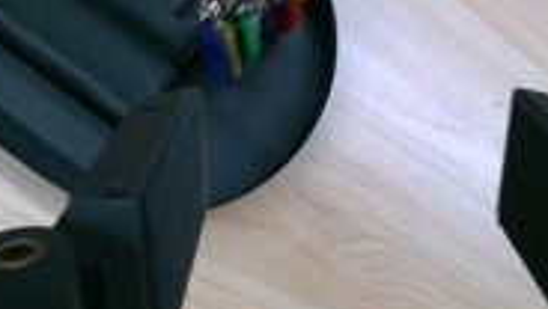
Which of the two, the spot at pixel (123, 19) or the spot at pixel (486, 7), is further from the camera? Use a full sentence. For the spot at pixel (123, 19) versus the spot at pixel (486, 7), the deeper object is the spot at pixel (486, 7).
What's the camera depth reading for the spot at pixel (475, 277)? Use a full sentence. The photo places the spot at pixel (475, 277) at a depth of 0.317 meters.
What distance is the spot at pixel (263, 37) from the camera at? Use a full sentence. Seen from the camera, the spot at pixel (263, 37) lies at a depth of 0.301 meters.
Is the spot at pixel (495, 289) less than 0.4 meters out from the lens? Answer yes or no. yes
